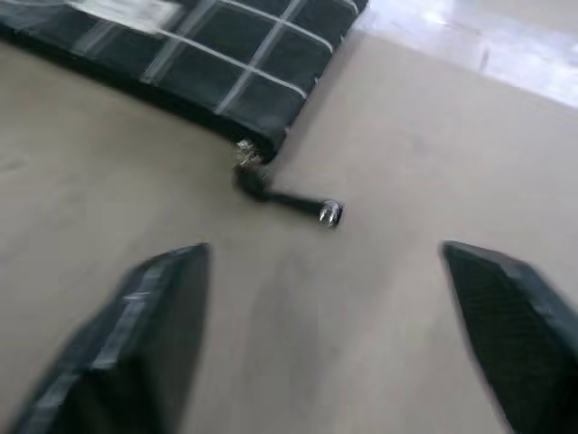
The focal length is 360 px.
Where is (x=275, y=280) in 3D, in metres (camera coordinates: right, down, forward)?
(-0.003, 0.024, 0.133)

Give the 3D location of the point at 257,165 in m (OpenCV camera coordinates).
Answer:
(-0.011, -0.022, 0.155)

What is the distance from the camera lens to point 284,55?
0.168 m

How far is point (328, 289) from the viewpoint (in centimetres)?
13.3

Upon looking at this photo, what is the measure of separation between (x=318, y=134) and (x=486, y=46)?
14.6cm

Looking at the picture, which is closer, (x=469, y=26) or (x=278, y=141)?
(x=278, y=141)

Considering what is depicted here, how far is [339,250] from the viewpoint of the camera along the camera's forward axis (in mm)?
142

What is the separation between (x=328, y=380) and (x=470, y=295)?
56 mm

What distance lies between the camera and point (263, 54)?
16.7 cm

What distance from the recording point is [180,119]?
169 mm

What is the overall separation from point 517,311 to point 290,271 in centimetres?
8.1

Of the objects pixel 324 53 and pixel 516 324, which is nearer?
pixel 516 324

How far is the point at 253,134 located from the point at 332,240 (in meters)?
0.054

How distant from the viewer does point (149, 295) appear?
6.5cm

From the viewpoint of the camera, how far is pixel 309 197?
0.505ft

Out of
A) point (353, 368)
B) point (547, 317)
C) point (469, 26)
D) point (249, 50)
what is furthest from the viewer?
point (469, 26)

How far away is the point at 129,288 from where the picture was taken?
0.218 feet

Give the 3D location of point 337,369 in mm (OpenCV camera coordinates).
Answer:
(18, 51, 119)

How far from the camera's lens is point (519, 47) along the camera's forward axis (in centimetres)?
23.2

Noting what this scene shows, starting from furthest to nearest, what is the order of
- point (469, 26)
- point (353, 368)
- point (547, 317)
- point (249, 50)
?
1. point (469, 26)
2. point (249, 50)
3. point (353, 368)
4. point (547, 317)

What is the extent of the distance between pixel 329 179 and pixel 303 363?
79mm

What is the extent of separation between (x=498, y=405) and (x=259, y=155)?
0.115 metres
